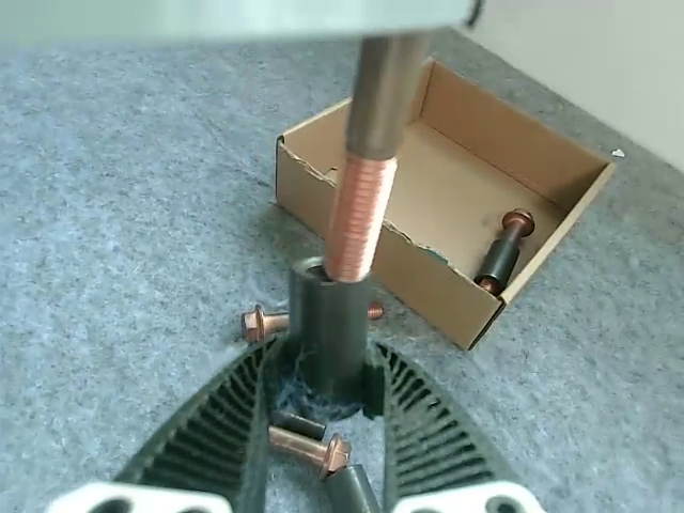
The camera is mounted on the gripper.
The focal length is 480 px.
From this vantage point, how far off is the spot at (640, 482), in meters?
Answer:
0.228 meters.
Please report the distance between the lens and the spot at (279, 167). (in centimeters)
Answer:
The spot at (279, 167) sits about 27.6 centimeters away.
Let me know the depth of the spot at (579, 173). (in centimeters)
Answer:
It's about 31.8 centimeters away.
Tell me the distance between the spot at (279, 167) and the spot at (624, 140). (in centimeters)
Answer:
Best guess: 31.0 centimeters.
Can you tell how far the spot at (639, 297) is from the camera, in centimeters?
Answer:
30.2 centimeters or so.
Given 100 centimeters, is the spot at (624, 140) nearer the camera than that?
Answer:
Yes.
